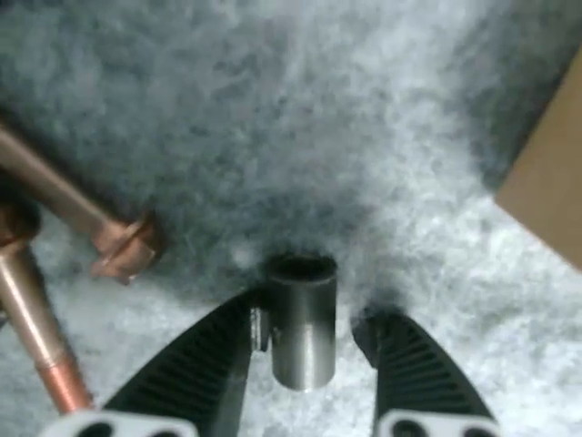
Q: Which of the two, point (x=244, y=309) or point (x=473, y=399), is further from the camera?
A: Point (x=244, y=309) is the more distant one.
Q: Estimate the distance between the camera and point (x=29, y=151). Report lengths in cm.
A: Estimated at 9.3cm.
Q: camera to point (x=351, y=48) distance pls
Report lengths in cm.
A: It's about 8.2cm away.
Q: Please tell me the depth of point (x=355, y=53) as seen from the camera. Report lengths in cm.
A: Approximately 8.3cm.
Q: How far is point (x=156, y=153) from me, looking through this camera? Report lengths in cm.
A: That's 9.2cm.
